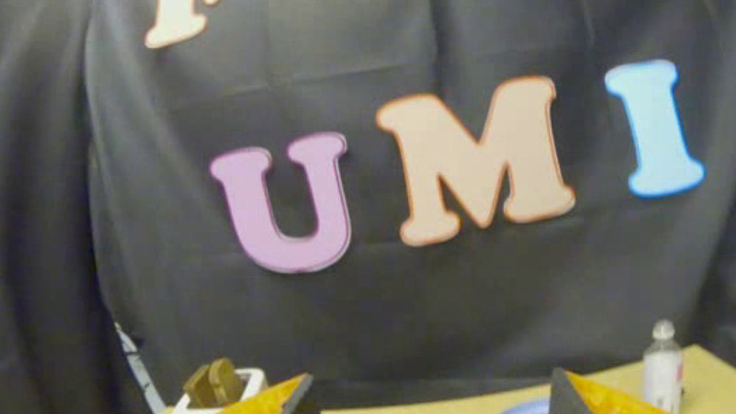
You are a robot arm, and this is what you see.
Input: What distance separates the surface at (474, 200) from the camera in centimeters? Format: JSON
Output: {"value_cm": 87.1}
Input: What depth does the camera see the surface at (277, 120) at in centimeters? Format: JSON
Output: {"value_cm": 91.8}
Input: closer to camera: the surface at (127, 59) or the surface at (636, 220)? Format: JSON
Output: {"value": "surface at (636, 220)"}
